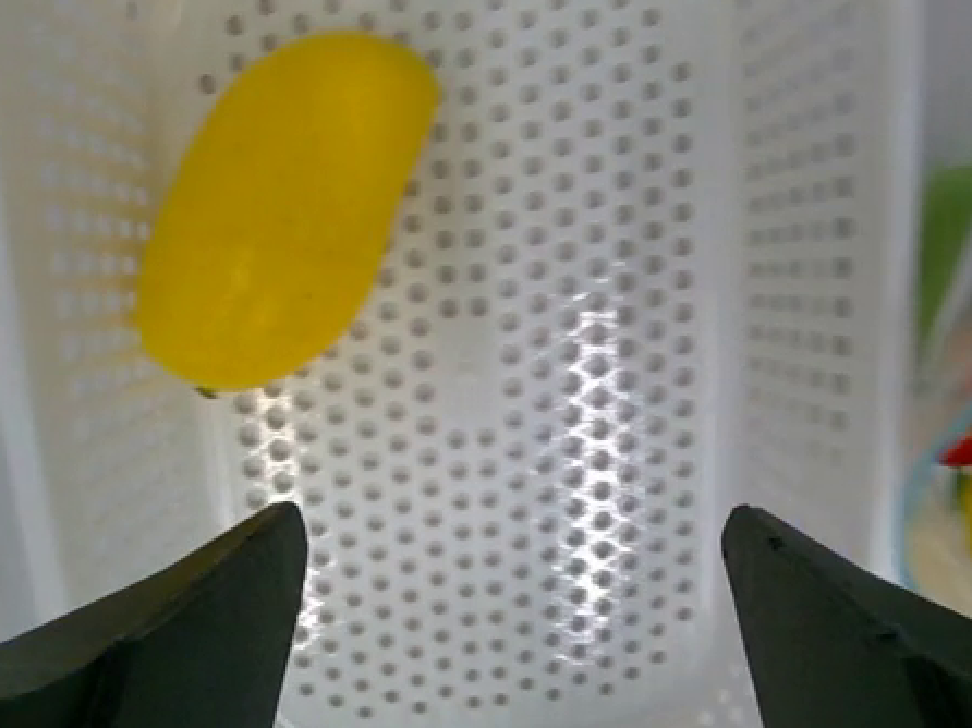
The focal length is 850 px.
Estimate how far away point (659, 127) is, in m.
0.29
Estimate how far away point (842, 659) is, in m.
0.10
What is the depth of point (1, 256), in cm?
20.5
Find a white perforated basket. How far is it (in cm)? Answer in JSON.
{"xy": [628, 332], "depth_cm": 30.9}
